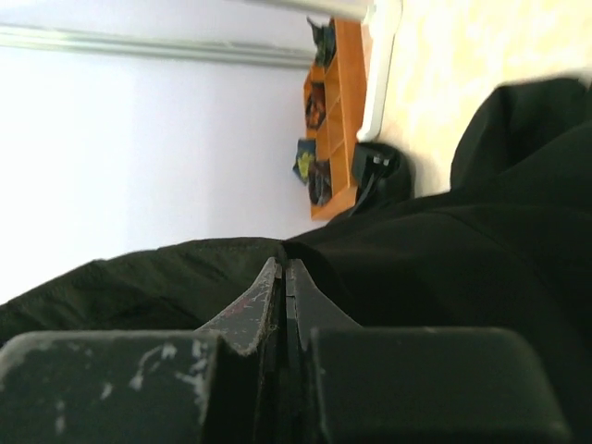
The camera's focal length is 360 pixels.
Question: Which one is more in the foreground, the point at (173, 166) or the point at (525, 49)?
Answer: the point at (525, 49)

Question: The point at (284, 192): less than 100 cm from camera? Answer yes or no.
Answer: yes

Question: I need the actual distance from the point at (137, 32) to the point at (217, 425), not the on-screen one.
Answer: 95.2 cm

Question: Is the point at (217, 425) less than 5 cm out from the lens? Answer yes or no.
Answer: yes

